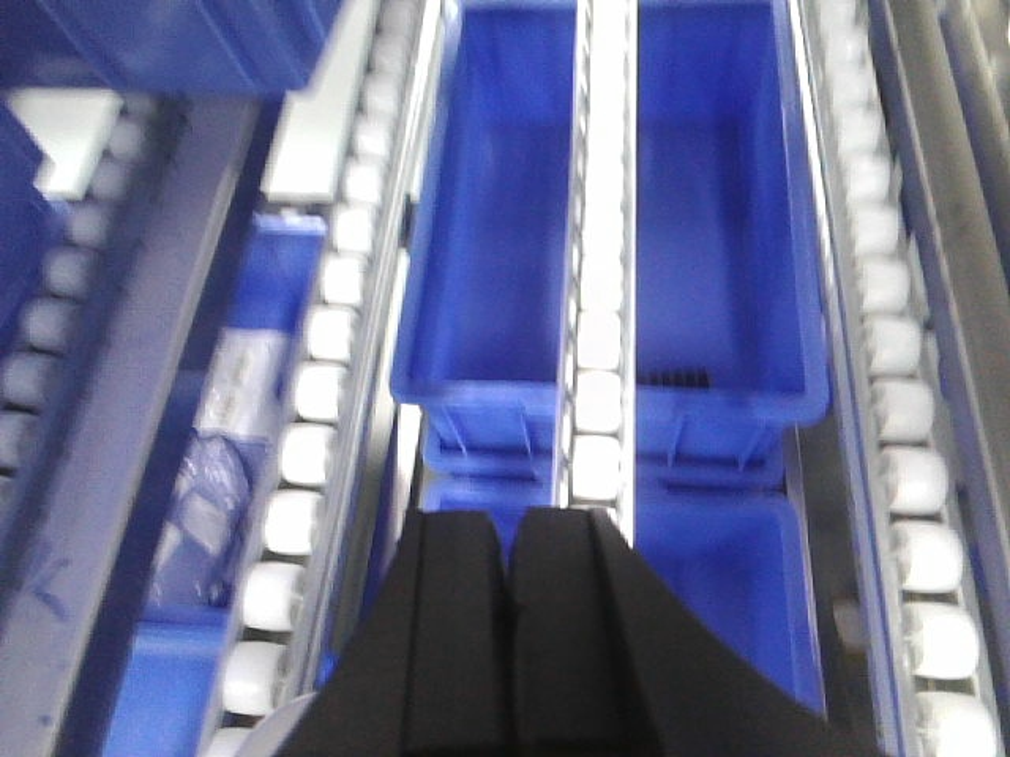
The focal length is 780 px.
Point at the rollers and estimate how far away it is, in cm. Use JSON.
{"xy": [597, 395], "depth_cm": 40.9}
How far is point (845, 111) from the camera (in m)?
0.477
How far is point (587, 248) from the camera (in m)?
0.436
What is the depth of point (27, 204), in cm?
47.0
